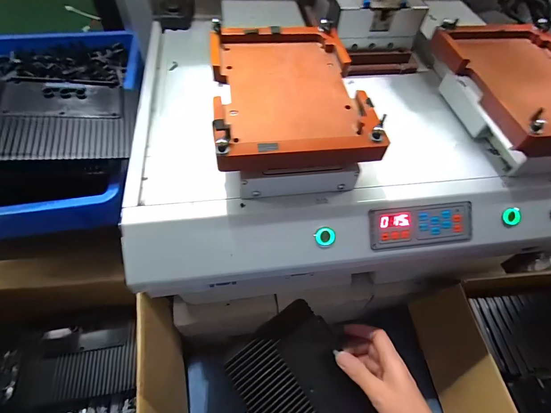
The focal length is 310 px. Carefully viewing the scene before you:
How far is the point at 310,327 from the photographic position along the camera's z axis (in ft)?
1.286

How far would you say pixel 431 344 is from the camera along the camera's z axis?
55.2 cm

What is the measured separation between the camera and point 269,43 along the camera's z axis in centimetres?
38.7

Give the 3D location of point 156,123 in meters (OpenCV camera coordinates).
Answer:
(-0.145, -0.101, 0.375)

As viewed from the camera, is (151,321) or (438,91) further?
(151,321)

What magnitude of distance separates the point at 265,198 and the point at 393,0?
0.328 meters

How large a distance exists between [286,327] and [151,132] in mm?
289

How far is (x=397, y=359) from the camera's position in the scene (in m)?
0.369

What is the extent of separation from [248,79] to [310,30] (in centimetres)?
11.5

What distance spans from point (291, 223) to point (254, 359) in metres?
0.176

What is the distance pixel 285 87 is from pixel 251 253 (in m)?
0.186

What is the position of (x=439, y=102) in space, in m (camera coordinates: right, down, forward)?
(0.226, -0.143, 0.423)

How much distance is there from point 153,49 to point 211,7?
152mm

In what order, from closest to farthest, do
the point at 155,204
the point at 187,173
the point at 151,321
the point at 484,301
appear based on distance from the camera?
the point at 155,204, the point at 187,173, the point at 151,321, the point at 484,301

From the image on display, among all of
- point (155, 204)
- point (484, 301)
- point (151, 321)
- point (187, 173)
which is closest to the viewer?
point (155, 204)

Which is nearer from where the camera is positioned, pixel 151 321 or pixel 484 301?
pixel 151 321

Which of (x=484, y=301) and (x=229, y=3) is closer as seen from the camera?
(x=229, y=3)

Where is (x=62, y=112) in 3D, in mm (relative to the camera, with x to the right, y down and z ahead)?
(-271, -120, 391)

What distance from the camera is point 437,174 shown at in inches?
14.86

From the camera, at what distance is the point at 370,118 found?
0.300 m

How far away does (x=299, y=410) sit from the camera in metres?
0.364

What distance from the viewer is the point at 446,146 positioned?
1.282ft

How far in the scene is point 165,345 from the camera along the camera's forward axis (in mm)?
515
